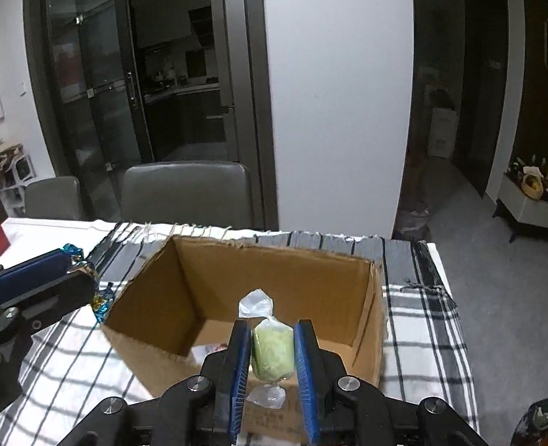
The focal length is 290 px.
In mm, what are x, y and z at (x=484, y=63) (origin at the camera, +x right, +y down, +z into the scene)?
(1969, -1567, 1879)

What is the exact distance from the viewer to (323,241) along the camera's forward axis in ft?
1.793

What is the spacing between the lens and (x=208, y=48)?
3.122m

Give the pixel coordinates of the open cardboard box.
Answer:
(315, 287)

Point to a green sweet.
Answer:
[271, 348]

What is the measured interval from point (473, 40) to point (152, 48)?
3.739 m

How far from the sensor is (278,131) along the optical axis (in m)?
1.248

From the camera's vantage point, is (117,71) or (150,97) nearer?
(117,71)

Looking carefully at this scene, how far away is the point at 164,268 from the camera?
1.026 feet

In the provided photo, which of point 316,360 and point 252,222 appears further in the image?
point 252,222

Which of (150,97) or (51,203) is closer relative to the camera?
(51,203)

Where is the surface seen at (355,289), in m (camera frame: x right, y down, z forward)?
(0.086, 0.068, 0.290)

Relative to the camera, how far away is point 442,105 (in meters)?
2.712

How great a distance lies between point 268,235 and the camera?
0.574 meters

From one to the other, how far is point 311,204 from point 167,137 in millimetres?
2492

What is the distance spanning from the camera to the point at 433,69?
8.610 ft

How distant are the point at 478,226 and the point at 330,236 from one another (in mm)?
1902

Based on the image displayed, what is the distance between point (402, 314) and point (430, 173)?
263.9 cm

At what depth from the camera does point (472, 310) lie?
1.193 meters
